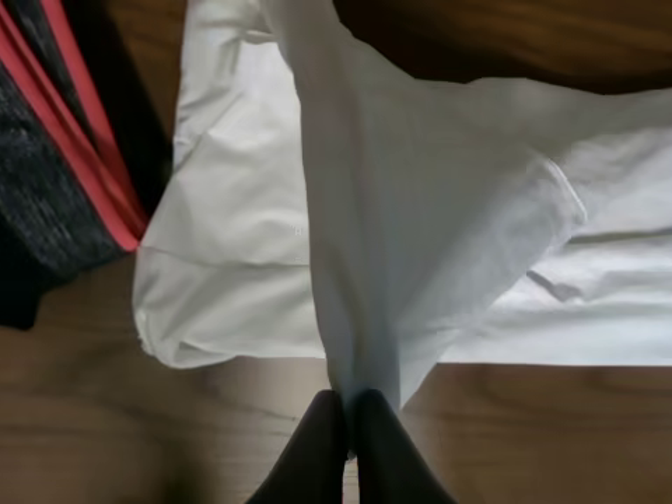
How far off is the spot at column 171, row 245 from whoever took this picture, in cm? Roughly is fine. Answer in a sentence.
The z-distance from the camera to the spot at column 171, row 245 is 28 cm.

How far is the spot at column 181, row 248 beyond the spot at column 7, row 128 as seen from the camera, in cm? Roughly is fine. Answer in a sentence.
The camera's distance to the spot at column 181, row 248 is greater than its distance to the spot at column 7, row 128 by 7 cm.

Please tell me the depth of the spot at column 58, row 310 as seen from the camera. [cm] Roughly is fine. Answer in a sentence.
From the lens, the spot at column 58, row 310 is about 31 cm away.

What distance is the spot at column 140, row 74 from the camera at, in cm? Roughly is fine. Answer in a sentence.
The camera sees the spot at column 140, row 74 at a depth of 28 cm.

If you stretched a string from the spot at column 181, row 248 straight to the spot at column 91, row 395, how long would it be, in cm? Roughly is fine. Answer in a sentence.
The distance separating the spot at column 181, row 248 and the spot at column 91, row 395 is roughly 14 cm.

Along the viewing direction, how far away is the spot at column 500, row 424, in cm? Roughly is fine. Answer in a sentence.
The photo places the spot at column 500, row 424 at a depth of 36 cm.

